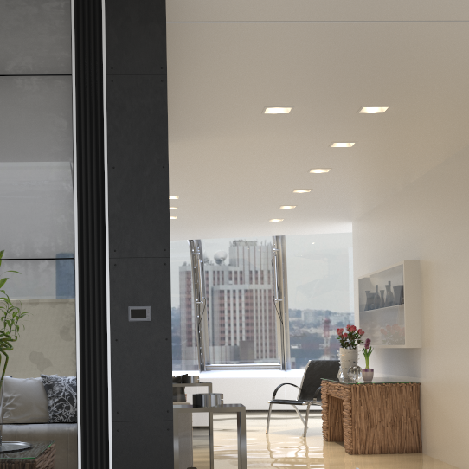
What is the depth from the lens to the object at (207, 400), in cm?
379.9
